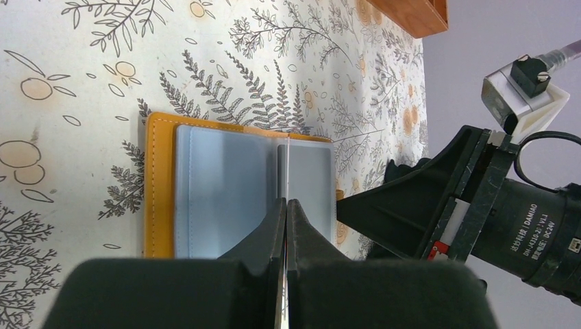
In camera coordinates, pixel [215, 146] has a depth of 16 centimetres.
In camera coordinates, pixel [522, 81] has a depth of 19 centimetres.
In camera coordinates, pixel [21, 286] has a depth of 10 centimetres.
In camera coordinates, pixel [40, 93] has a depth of 11 centimetres.
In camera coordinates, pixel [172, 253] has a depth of 14 centimetres.
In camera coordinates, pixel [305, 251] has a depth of 8 centimetres.
